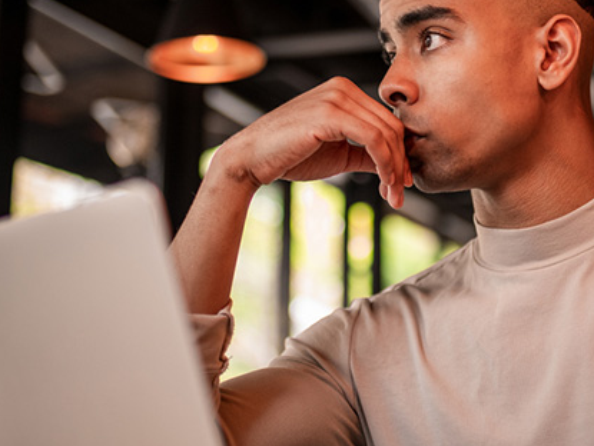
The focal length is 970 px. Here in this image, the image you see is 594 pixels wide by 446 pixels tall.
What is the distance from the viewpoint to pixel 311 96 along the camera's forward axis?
54.3 inches

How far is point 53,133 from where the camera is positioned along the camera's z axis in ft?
15.7

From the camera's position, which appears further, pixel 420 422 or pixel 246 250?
pixel 246 250

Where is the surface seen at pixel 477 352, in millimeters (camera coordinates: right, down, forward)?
(255, 184, 1367)

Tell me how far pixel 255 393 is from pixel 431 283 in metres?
0.34

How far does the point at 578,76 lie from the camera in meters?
1.52

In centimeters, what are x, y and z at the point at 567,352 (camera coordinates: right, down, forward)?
(36, 17, 129)

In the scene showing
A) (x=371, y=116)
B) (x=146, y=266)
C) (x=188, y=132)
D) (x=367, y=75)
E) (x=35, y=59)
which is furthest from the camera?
(x=367, y=75)

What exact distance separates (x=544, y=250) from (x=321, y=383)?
0.38 metres

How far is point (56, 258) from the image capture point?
0.78 metres

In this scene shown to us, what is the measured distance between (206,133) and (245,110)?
0.91m

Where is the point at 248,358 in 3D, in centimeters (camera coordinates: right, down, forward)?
(-34, 96, 699)

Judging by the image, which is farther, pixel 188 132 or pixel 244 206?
pixel 188 132

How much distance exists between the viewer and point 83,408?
2.61 feet

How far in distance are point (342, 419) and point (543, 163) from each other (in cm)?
49

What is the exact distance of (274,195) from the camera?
24.4 ft

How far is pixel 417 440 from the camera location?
139 centimetres

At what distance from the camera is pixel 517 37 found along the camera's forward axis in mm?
1455

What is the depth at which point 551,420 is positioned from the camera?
1272 mm

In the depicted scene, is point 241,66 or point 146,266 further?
point 241,66

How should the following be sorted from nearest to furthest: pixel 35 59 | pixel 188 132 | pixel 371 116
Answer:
pixel 371 116 < pixel 35 59 < pixel 188 132

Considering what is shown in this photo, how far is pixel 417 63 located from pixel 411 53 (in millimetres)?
21

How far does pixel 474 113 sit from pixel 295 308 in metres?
6.30
